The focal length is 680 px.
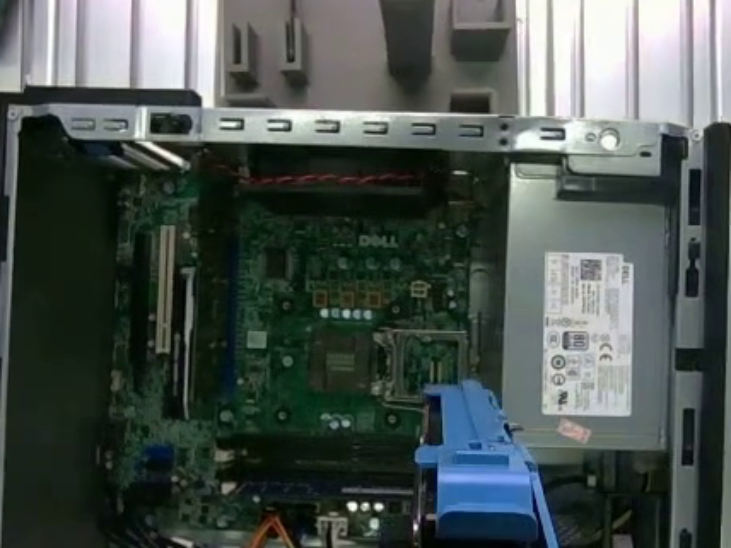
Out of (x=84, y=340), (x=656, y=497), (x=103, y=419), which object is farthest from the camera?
(x=103, y=419)

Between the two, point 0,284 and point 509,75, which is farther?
point 509,75

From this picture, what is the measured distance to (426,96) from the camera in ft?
1.57

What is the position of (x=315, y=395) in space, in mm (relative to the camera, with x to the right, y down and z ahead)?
(-33, 82, 465)

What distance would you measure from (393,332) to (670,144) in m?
0.22

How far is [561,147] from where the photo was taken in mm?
307

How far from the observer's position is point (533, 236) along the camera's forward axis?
1.046 feet

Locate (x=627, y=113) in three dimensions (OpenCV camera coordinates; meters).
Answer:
(0.189, -0.116, 0.476)

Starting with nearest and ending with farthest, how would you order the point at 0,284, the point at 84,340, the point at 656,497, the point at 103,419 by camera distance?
the point at 656,497
the point at 0,284
the point at 84,340
the point at 103,419

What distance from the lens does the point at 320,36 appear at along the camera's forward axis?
1.600 feet

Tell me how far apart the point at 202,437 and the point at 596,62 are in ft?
1.26

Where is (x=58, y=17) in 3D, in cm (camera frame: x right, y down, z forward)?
(-22.1, -18.6, 51.4)

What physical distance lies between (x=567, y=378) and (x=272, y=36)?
0.32m

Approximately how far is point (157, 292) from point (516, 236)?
264mm

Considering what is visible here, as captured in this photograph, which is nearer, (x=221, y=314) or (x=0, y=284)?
(x=0, y=284)

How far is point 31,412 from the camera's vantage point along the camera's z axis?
0.35 metres

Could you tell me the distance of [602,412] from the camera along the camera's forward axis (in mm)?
311

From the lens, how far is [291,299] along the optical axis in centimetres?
46.9

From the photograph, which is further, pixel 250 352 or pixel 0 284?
pixel 250 352

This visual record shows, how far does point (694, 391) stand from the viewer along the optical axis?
11.77 inches

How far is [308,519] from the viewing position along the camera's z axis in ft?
1.46

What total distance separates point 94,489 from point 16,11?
1.132 feet

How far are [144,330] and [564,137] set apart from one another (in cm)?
31.0
